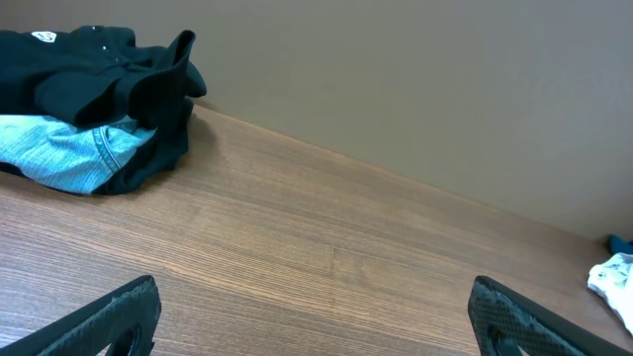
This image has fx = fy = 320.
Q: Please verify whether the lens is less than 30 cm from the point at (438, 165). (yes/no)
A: no
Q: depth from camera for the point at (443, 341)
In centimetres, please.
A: The depth is 32.9 cm.
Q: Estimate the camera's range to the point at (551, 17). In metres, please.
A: Close to 0.494 m.
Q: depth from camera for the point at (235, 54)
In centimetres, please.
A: 54.5 cm.
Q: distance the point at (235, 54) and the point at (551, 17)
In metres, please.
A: About 0.507 m apart.
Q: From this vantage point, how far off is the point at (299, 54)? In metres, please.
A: The point at (299, 54) sits about 0.541 m away.
